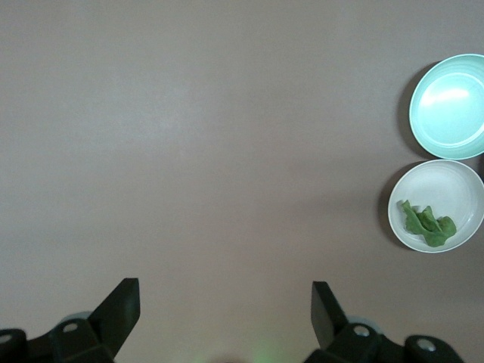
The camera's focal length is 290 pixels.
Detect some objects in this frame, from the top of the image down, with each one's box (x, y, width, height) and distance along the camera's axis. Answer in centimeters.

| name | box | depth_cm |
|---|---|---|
| light turquoise bowl | [409, 54, 75, 106] | 57.7 |
| white plate | [388, 160, 96, 93] | 60.5 |
| green leafy vegetable | [402, 200, 55, 47] | 58.8 |

